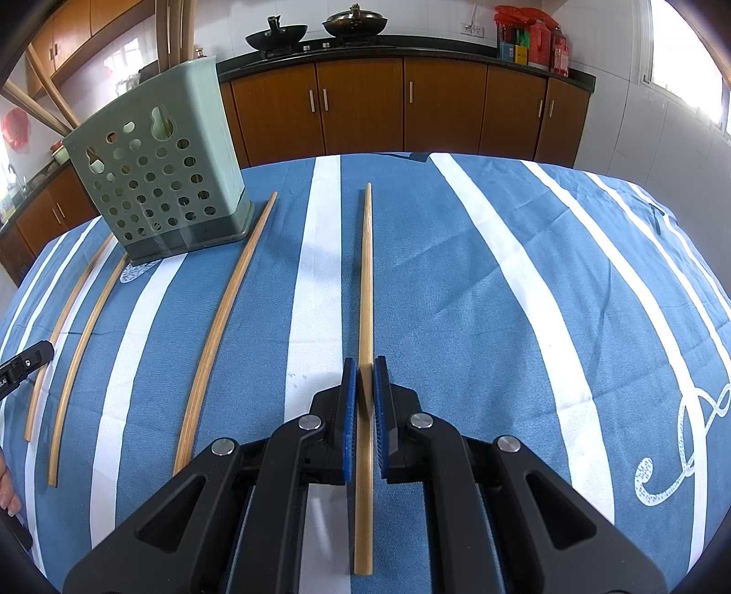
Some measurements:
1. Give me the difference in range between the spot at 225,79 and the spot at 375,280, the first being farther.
About 671mm.
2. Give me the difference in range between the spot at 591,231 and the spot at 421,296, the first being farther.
About 44mm.
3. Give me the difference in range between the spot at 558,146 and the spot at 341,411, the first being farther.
About 1136mm.
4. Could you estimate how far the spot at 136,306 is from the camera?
About 165mm.
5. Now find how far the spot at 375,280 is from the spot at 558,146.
About 1795mm.
